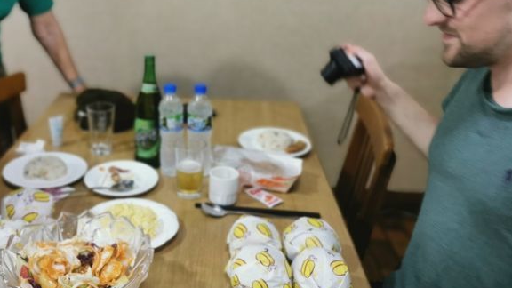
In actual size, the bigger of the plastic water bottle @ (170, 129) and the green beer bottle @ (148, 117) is the green beer bottle.
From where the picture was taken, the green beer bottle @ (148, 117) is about 1.47 metres away.
